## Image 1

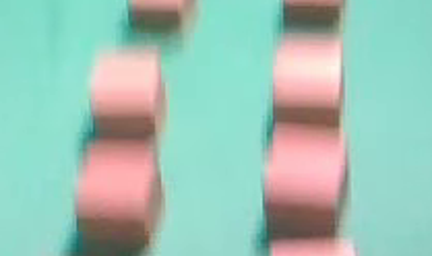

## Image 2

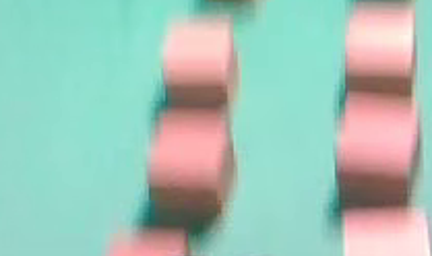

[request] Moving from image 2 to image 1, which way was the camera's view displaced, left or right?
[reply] right
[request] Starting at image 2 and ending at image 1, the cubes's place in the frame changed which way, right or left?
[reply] left
